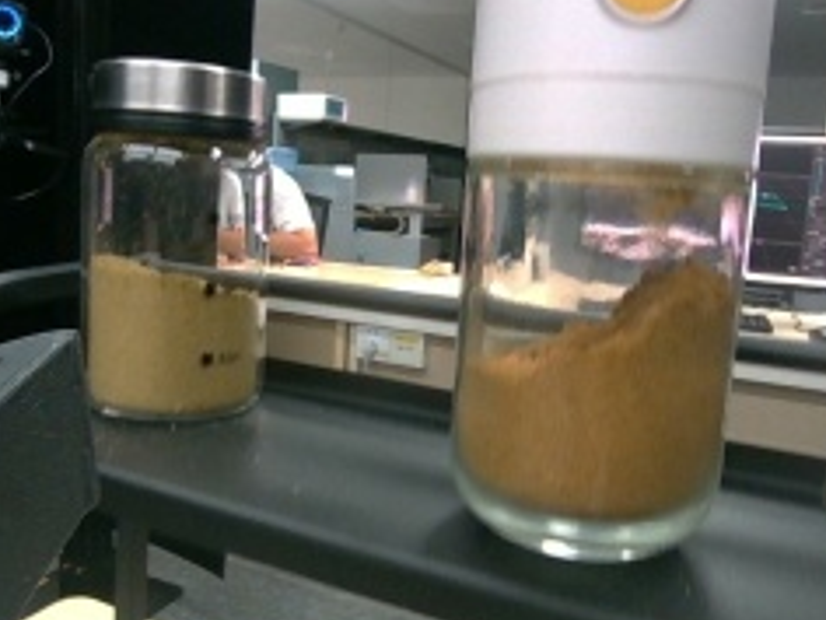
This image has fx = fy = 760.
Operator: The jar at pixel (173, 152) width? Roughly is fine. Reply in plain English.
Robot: The physical width of the jar at pixel (173, 152) comes out to 53 mm.
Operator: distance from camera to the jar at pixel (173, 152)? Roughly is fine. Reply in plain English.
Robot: From the lens, the jar at pixel (173, 152) is about 215 mm away.
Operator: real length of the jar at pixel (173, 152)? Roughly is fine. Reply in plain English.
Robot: A ruler laid along the jar at pixel (173, 152) would read about 100 mm.
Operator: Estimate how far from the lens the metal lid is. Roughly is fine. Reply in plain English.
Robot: The range from the camera to the metal lid is 213 mm.
